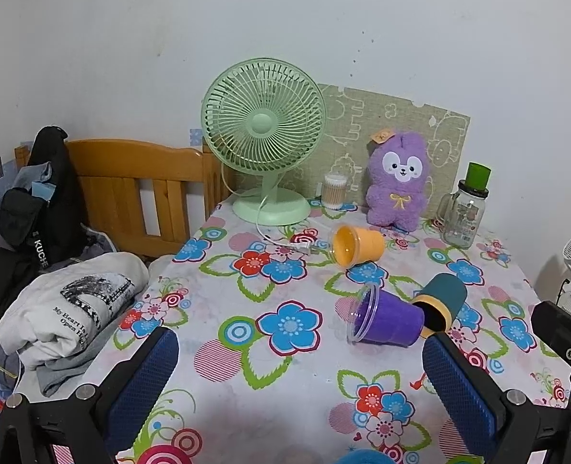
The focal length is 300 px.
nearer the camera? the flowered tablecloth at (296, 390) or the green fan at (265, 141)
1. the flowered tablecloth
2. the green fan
1
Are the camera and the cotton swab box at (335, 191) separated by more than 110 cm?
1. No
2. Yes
1
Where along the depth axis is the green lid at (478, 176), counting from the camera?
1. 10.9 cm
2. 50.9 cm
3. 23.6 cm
2
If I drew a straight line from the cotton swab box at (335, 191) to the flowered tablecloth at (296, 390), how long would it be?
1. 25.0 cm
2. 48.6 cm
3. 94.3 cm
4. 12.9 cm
2
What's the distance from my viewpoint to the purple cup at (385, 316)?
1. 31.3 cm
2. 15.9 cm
1
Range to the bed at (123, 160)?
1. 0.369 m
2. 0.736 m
2
